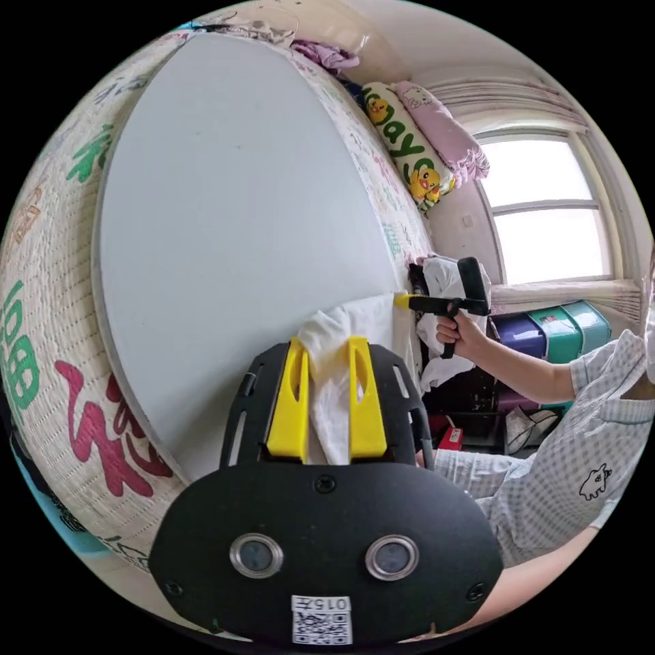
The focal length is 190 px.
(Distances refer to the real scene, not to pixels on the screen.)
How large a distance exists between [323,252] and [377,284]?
132 mm

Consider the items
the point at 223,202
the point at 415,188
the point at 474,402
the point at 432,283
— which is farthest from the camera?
the point at 474,402

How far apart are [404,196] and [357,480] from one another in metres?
1.016

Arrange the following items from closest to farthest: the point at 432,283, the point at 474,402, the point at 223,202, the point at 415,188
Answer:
the point at 223,202, the point at 432,283, the point at 415,188, the point at 474,402

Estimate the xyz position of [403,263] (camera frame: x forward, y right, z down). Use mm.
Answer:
(492, 208, -197)

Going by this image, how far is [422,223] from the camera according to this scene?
106.7 cm

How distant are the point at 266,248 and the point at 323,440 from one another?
0.589ft

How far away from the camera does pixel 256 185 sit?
14.3 centimetres

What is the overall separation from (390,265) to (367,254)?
0.107 meters

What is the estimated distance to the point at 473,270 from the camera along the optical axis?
0.923 ft

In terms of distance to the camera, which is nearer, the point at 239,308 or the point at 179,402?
the point at 179,402

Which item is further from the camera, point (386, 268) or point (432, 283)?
point (432, 283)

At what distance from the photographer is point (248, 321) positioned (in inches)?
5.27

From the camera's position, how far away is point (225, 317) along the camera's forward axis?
0.120 metres

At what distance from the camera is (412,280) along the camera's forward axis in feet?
1.742

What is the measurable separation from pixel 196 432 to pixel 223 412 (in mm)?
23

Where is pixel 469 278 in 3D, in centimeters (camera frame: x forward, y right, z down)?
(29.2, 26.3, -10.3)

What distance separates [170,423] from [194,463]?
32 mm

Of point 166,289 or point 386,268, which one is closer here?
point 166,289

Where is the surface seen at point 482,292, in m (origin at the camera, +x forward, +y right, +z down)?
(0.281, 0.282, -0.077)

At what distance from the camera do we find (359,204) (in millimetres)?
299

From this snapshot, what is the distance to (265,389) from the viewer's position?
0.272ft

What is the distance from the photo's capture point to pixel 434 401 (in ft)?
3.998
